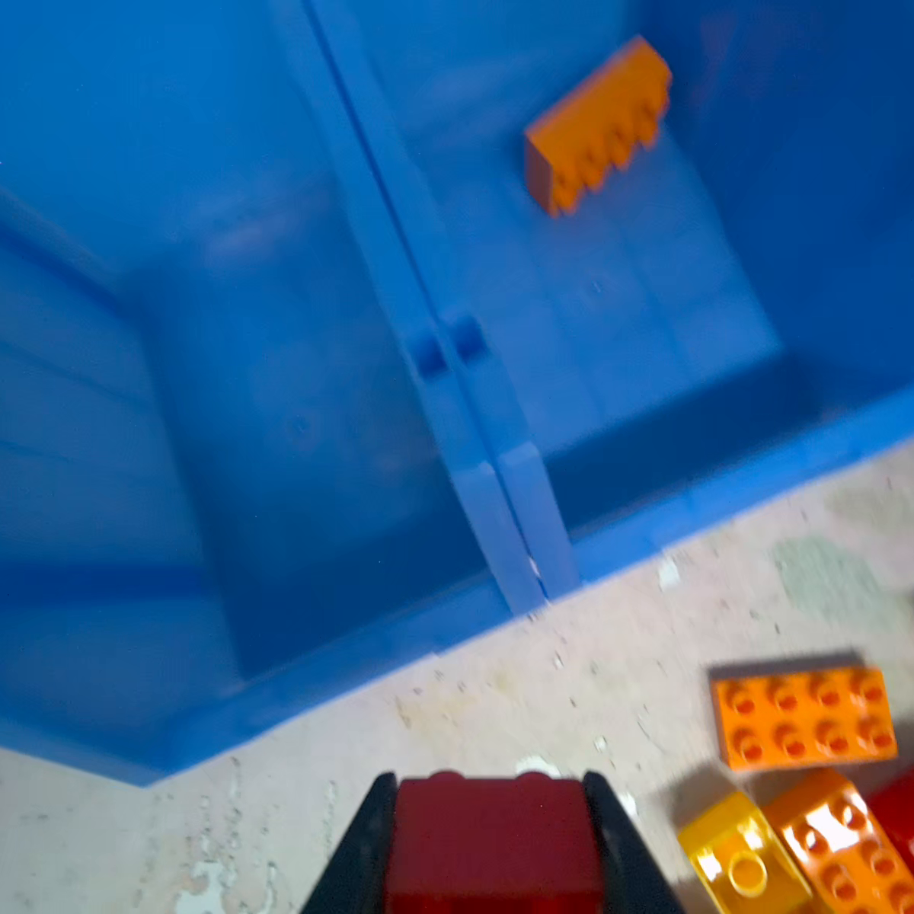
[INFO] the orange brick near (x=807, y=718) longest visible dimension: 6.4 cm.
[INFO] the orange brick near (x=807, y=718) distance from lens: 19.9 cm.
